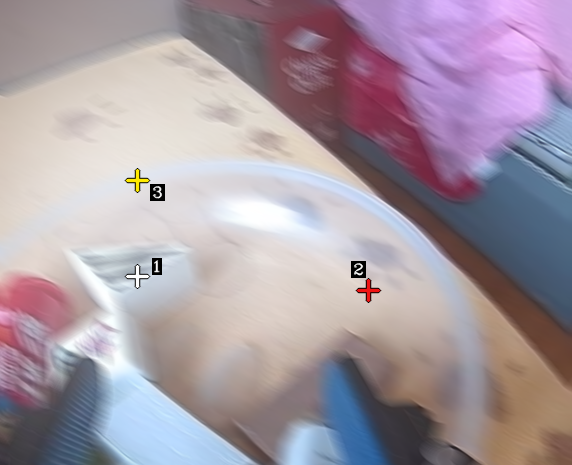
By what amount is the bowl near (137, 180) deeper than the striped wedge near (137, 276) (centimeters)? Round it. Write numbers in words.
Five centimetres.
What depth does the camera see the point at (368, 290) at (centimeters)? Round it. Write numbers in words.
Twenty-two centimetres.
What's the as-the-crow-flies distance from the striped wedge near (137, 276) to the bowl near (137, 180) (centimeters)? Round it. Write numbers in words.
Seven centimetres.
